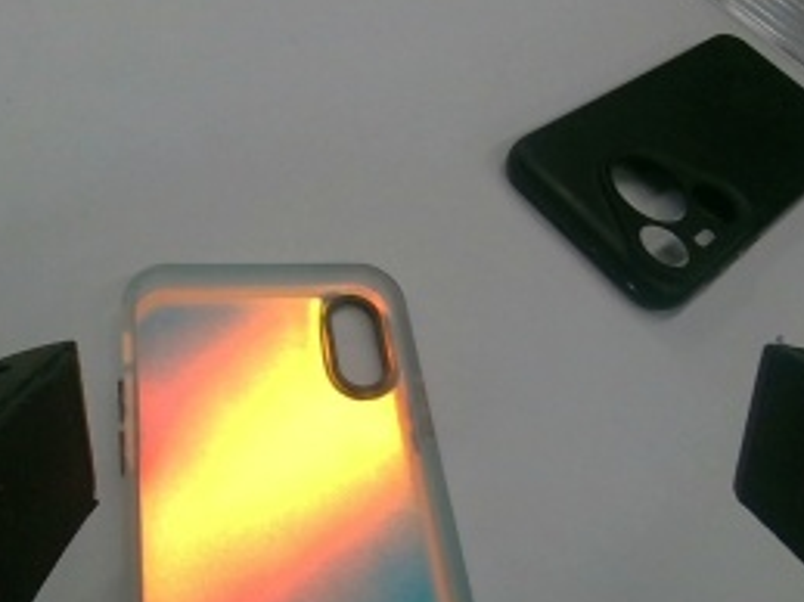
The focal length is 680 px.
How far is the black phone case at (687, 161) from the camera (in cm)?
25.7
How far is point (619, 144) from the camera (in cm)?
24.1
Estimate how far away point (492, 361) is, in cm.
19.6
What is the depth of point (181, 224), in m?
0.19
